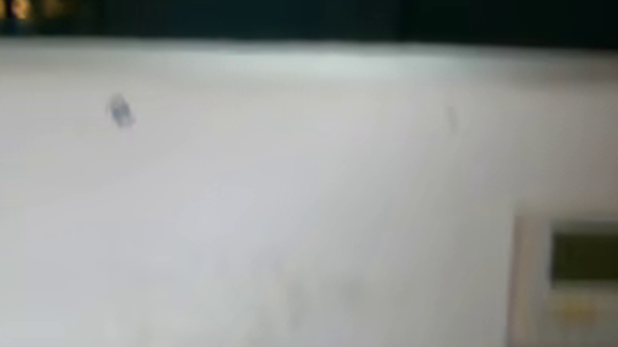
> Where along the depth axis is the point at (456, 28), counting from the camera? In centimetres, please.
65.9 cm
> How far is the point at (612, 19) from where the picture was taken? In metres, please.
0.687 m
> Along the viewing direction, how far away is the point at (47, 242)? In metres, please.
0.593 m
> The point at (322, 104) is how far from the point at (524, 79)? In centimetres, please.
17.1 cm
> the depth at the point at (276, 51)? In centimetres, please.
62.4 cm
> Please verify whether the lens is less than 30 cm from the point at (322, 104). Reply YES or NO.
NO
